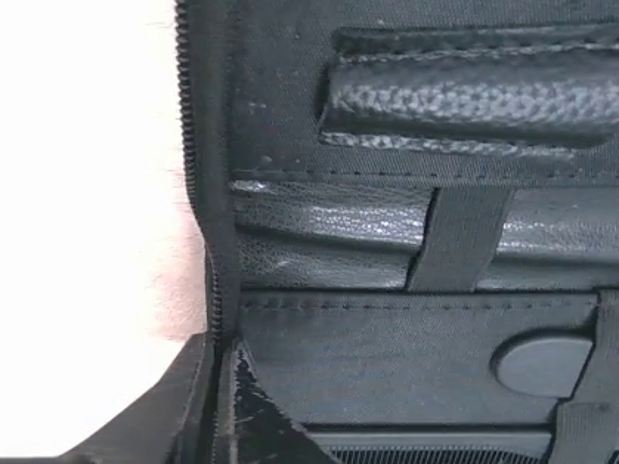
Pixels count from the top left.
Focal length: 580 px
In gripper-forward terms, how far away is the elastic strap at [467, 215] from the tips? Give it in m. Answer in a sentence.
The elastic strap at [467, 215] lies ahead of the gripper tips, along the gripper axis, by 0.011 m.
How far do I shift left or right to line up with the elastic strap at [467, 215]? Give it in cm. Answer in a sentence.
The TCP must translate sideways to align with the elastic strap at [467, 215], by 5.6 cm to the right.
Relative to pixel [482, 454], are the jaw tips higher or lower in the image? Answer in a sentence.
The jaw tips are higher in the image.
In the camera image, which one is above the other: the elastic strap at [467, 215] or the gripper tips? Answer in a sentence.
In the camera image, the elastic strap at [467, 215] is above the gripper tips.
